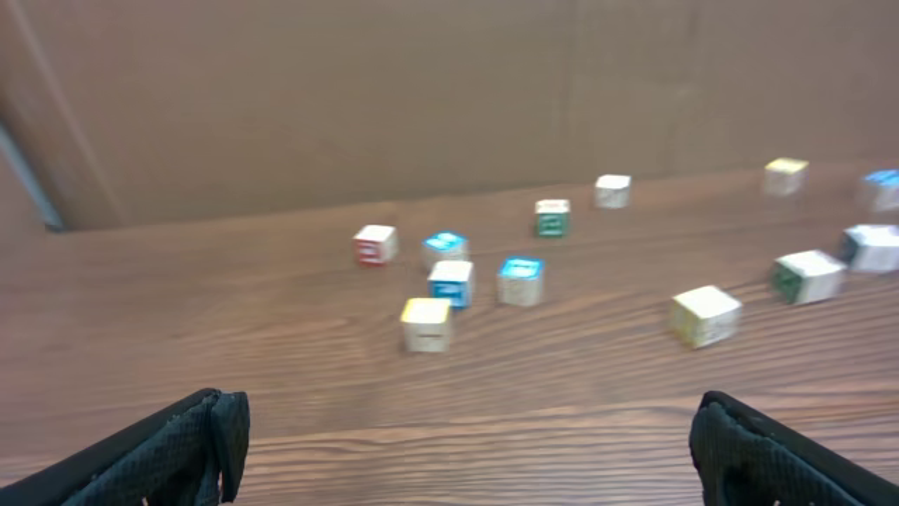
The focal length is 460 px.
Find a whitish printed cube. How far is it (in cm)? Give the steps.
Position in the image: (707, 309)
Edges: (697, 288), (715, 342)
Apparent size = √((715 − 697)² + (342 − 288)²) = 57 px
Real size ≈ 4.0 cm
Depth = focal length × real size ÷ apparent size = 460 × 4.0 ÷ 57 = 32.3 cm
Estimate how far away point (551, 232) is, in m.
0.495
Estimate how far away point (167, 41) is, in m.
0.547
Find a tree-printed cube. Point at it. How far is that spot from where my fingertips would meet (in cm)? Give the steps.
Where the fingertips would meet: pixel (446, 415), depth ≈ 9.5 cm
Tree-printed cube: pixel (554, 210), depth ≈ 48.5 cm
Ahead = object depth − fingertip depth = 48.5 − 9.5 = 39.0 cm
Right of the fingertips ≈ 11.0 cm
Down from the fingertips ≈ -8.0 cm
Total distance = √(ahead² + right² + down²) = √(39.0² + 11.0² + (-8.0)²) = 41.3 cm
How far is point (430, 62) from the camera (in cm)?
55.1
